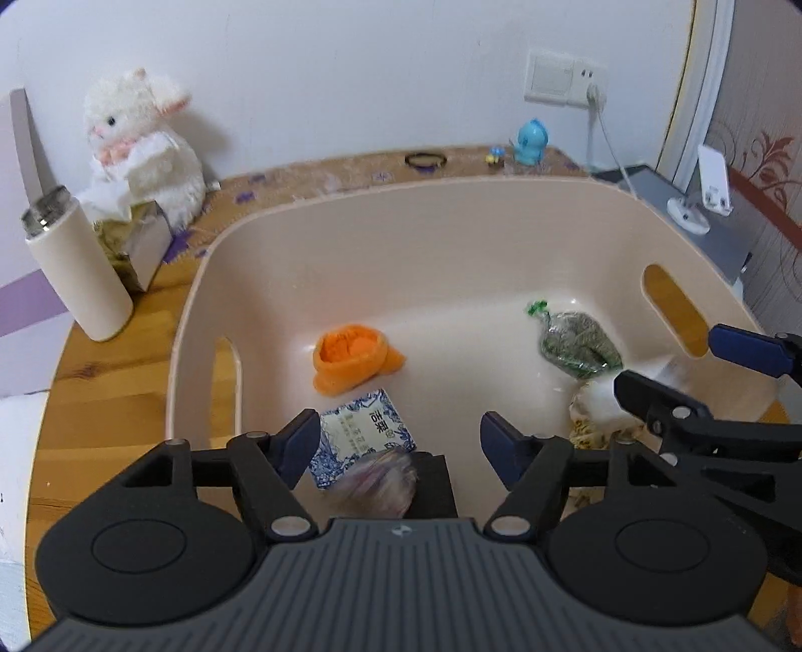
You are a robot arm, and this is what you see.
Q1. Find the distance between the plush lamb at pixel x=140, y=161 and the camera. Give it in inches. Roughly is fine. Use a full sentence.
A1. The plush lamb at pixel x=140, y=161 appears at a camera distance of 12 in.

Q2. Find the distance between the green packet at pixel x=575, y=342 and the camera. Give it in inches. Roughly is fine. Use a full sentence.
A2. The green packet at pixel x=575, y=342 appears at a camera distance of 10 in.

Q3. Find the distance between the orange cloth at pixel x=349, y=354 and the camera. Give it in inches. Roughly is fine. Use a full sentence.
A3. The orange cloth at pixel x=349, y=354 appears at a camera distance of 10 in.

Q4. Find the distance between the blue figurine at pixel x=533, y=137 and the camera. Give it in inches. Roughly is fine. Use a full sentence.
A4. The blue figurine at pixel x=533, y=137 appears at a camera distance of 19 in.

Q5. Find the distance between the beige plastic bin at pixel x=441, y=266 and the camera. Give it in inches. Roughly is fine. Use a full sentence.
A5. The beige plastic bin at pixel x=441, y=266 appears at a camera distance of 11 in.

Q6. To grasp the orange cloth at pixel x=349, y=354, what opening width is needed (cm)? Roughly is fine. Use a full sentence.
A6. The real-world width of the orange cloth at pixel x=349, y=354 is close to 5 cm.

